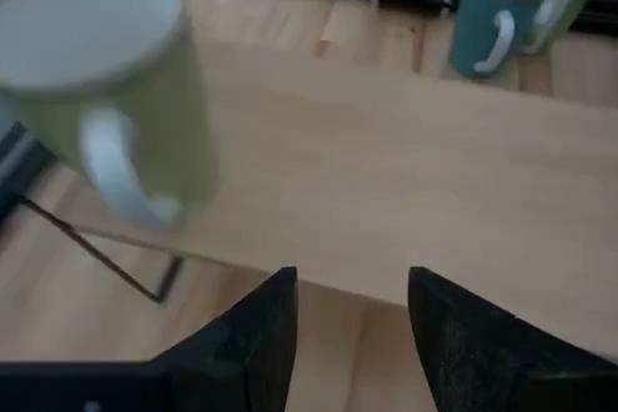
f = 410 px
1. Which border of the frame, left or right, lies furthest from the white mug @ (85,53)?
right
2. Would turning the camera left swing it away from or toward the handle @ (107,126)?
toward
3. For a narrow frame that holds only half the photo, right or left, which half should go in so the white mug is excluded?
right
